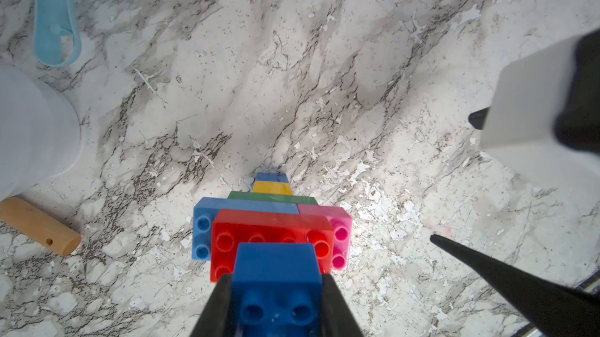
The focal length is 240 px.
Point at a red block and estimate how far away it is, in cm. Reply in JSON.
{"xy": [237, 225], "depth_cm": 10.7}
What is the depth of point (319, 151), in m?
0.257
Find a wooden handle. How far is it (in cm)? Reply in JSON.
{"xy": [17, 212], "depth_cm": 23.5}
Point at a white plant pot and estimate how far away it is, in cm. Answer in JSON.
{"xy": [14, 124], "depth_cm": 17.0}
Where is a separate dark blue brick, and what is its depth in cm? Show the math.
Location: (278, 276)
Edge pixels: (232, 299), (320, 299)
Apparent size = 320 - 232 = 88 px
True size ≈ 2.7 cm
Distance = focal length * true size / apparent size = 240 * 2.7 / 88 = 7.4 cm
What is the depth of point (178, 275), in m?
0.268
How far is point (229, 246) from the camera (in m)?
0.107
